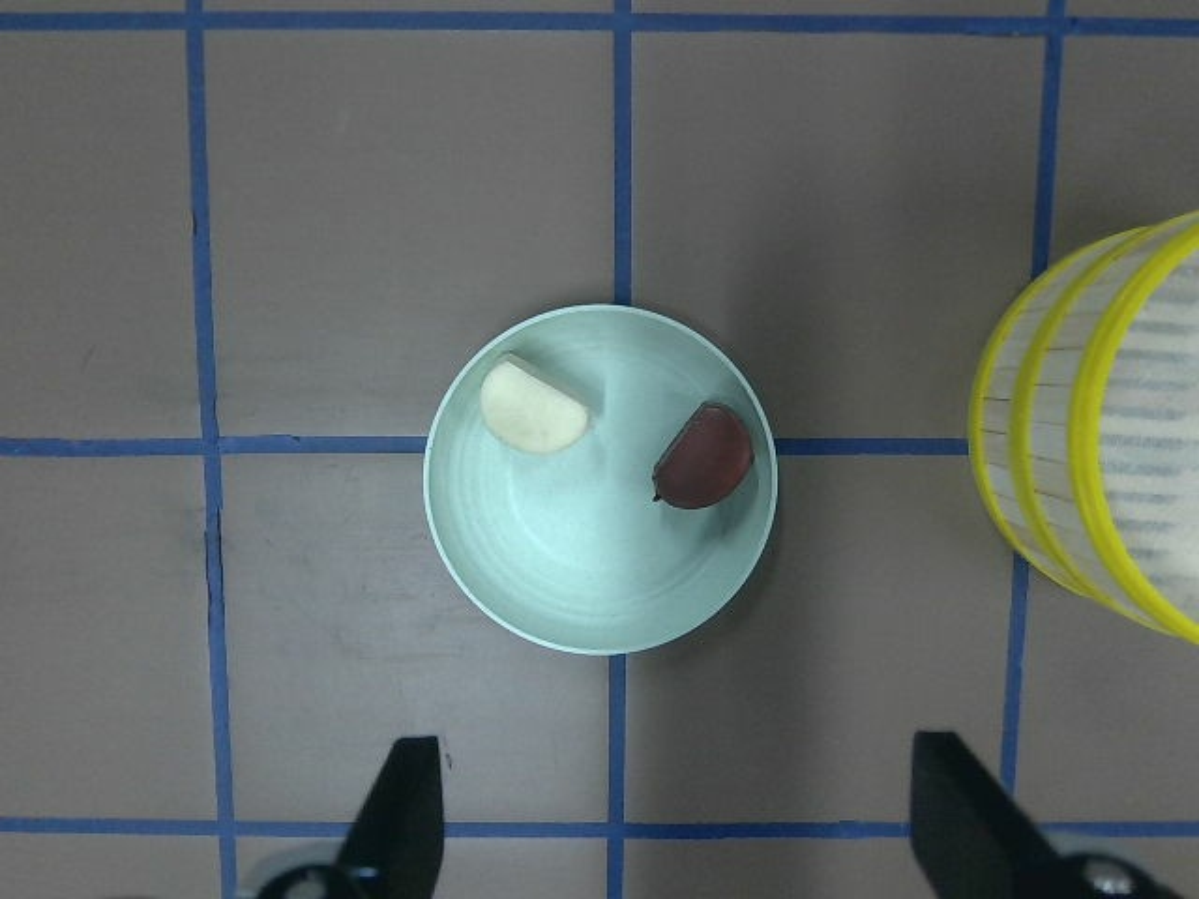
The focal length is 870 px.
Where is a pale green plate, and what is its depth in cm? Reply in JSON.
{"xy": [559, 544], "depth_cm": 51.7}
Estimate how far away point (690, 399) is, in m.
0.51
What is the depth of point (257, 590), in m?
0.52
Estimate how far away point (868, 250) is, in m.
0.50
